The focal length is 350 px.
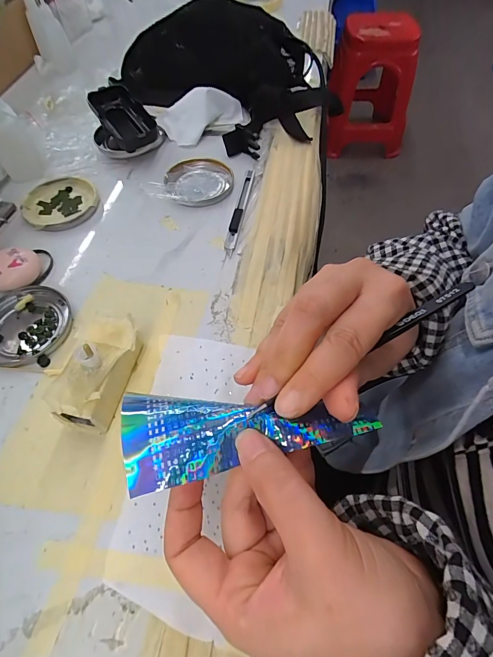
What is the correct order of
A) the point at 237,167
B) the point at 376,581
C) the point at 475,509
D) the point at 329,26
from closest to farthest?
the point at 376,581
the point at 475,509
the point at 237,167
the point at 329,26

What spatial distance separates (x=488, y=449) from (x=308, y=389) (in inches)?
4.75

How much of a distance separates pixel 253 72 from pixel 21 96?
39.3 cm

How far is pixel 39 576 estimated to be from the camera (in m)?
0.211

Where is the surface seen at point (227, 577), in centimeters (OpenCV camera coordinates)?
(-0.8, 10.6, 14.8)

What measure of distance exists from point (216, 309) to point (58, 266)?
0.166 meters

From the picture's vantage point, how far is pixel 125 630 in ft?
0.647

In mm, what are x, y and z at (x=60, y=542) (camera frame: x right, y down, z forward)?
(-118, 136, 220)

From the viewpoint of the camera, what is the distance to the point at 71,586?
20.8 cm

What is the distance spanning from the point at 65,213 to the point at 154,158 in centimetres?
13.9

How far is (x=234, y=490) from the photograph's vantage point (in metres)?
0.166

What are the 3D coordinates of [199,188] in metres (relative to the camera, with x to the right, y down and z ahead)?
(-0.054, -0.162, 0.401)

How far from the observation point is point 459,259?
1.011ft

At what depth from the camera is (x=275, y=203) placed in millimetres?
379

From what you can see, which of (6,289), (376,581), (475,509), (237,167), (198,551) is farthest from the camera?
(237,167)

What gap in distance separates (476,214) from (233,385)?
254 millimetres

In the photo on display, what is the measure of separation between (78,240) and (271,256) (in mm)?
201

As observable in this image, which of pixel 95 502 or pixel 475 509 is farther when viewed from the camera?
pixel 95 502

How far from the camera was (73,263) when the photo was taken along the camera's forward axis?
34.5 centimetres

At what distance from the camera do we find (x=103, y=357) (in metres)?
0.254

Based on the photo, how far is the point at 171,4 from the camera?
928 millimetres

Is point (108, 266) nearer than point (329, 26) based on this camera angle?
Yes
